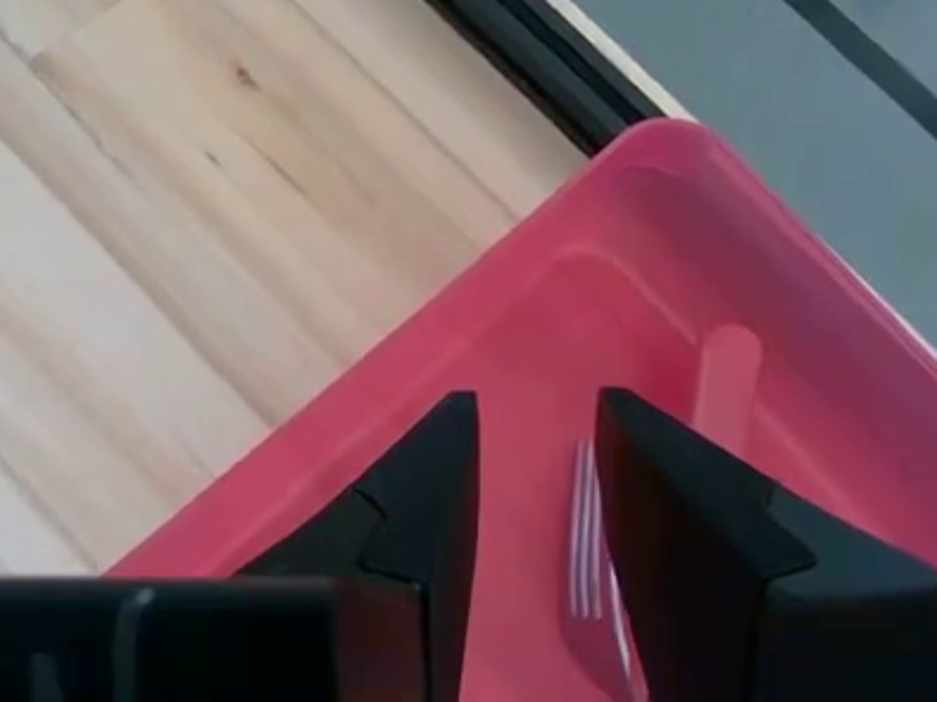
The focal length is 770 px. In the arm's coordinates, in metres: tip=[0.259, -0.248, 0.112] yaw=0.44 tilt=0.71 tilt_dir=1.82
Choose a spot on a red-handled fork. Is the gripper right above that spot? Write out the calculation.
Red-handled fork: pixel (586, 543)
Going straight down, the gripper lands at: (442, 486)
Gap right in the picture ≈ 0.042 m
Gap up in the picture ≈ -0.015 m
Picture right, in the arm's axes = (cos(yaw), sin(yaw)) = (cos(0.44), sin(0.44)) = (0.905, 0.426)
Picture up, in the arm's axes = (-sin(yaw), cos(yaw)) = (-0.426, 0.905)
Move = gap right · picture right + gap up · picture up = 0.042 · (0.905, 0.426) + (-0.015) · (-0.426, 0.905) = (0.044, 0.004) m
Goal = tip + move = (0.259, -0.248) + (0.044, 0.004) = (0.303, -0.244) m
Length of the move = √(0.044² + 0.004²) = 0.044 m
Lined up (within 0.02 m)? 0.044 ≥ 0.02, so no
